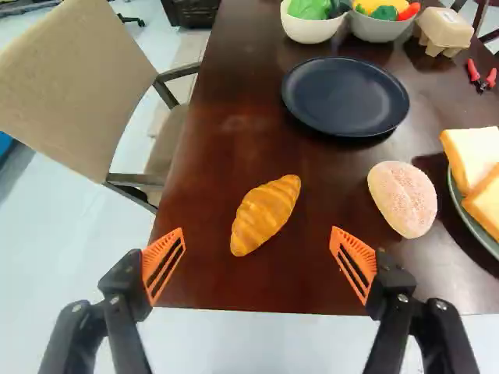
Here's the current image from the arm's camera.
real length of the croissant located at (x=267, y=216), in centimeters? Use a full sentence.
In real life, the croissant located at (x=267, y=216) is about 13.4 centimeters long.

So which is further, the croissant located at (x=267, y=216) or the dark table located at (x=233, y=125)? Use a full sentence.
In terms of distance to the camera, between the croissant located at (x=267, y=216) and the dark table located at (x=233, y=125) the larger belongs to the dark table.

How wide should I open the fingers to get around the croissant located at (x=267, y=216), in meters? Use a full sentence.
The width across the croissant located at (x=267, y=216) works out to 0.064 meters.

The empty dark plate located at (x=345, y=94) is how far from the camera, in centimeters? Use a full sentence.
The empty dark plate located at (x=345, y=94) has a depth from the camera of 39.8 centimeters.

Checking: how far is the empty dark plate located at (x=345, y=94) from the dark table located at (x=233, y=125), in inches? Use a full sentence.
A string stretched from the empty dark plate located at (x=345, y=94) to the dark table located at (x=233, y=125) would measure 9.9 inches.

